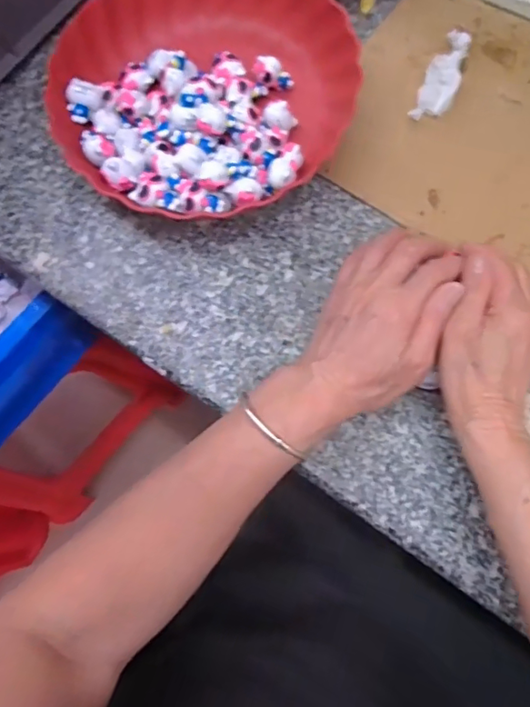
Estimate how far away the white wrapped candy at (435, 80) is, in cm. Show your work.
Opposite edges: (457, 29), (419, 120)
Physical span ≈ 8.5 cm
Span in the image = √((457 - 419)² + (120 - 29)²) = 99 px
Focal length ≈ 530 px
Distance = focal length · physical span / span in the image = 530 · 8.5 / 99 = 45.5 cm
